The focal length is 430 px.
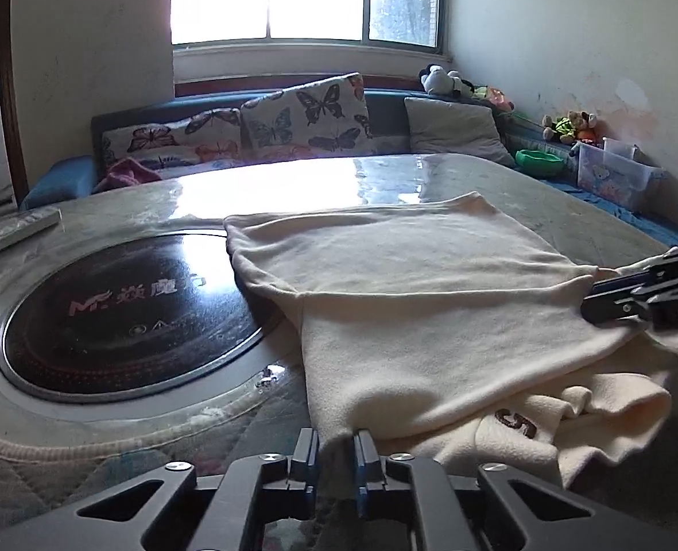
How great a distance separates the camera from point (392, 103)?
2.11 metres

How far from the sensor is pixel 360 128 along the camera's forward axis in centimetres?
196.9

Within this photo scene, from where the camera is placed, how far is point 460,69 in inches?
112.22

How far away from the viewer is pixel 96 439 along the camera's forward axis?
6.69 inches

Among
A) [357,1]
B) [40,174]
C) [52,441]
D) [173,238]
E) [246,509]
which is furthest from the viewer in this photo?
[357,1]

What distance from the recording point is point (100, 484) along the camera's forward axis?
14.6 centimetres

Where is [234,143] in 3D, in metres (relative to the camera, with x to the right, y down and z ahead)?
(-0.442, -0.577, 1.748)

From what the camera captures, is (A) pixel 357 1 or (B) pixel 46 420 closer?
(B) pixel 46 420

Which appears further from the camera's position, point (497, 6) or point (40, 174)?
point (497, 6)

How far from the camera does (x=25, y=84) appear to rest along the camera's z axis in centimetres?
138.8

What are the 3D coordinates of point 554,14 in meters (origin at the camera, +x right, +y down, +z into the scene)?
(1.268, -1.618, 1.979)

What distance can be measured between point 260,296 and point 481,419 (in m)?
0.17

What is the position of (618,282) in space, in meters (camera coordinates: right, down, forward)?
(0.189, -0.002, 0.246)

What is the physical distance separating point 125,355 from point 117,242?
19.1 centimetres

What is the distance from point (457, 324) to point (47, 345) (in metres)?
0.27

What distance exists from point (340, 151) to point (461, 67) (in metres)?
1.62

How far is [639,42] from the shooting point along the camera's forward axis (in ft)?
5.09

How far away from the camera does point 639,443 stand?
0.505 feet

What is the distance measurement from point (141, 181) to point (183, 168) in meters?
0.21

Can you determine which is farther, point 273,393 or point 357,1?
point 357,1

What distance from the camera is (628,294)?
0.22 m

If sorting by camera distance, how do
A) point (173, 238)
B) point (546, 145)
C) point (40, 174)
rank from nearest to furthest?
1. point (173, 238)
2. point (40, 174)
3. point (546, 145)

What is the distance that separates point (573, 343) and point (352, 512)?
6.62 inches
